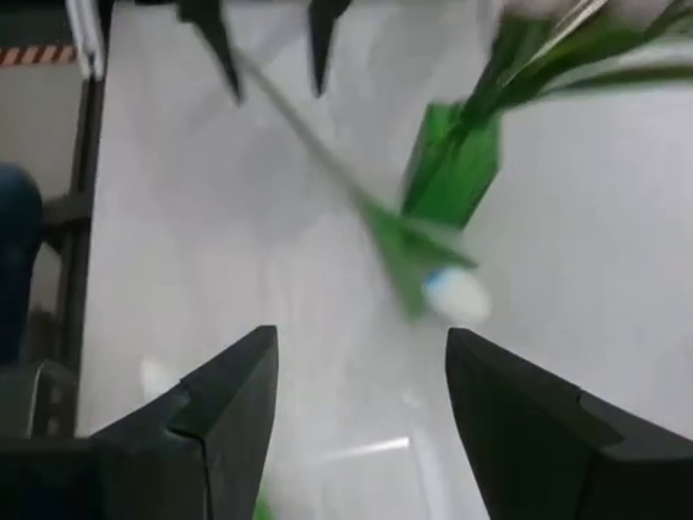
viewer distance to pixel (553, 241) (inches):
14
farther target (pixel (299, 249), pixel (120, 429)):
pixel (299, 249)
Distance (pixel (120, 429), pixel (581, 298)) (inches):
14
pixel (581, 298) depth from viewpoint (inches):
13
